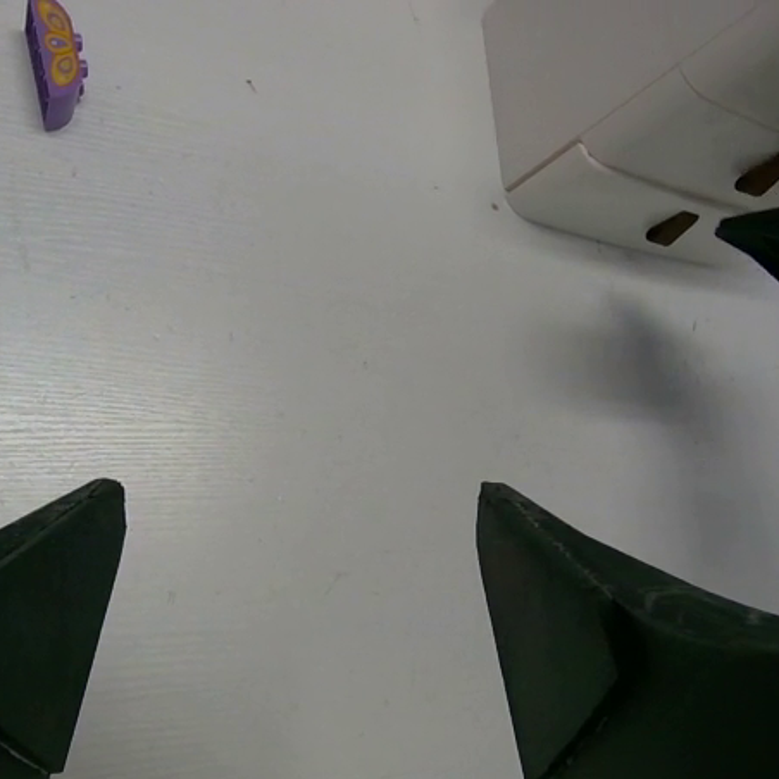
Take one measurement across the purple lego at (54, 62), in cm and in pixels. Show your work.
Real size ≈ 2.6 cm
Edge pixels: (33, 67), (79, 57)
Size in pixels = √((79 - 33)² + (67 - 57)²) = 47 px
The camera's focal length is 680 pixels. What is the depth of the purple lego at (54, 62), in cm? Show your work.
Depth = focal length × real size / size in pixels = 680 × 2.6 / 47 = 37.6 cm
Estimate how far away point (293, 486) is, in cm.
39.9
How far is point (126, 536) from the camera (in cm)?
35.1
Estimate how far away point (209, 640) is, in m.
0.359
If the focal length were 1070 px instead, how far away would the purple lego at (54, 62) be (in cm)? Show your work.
Depth = focal length × real size / size in pixels = 1070 × 2.6 / 47 = 59.2 cm
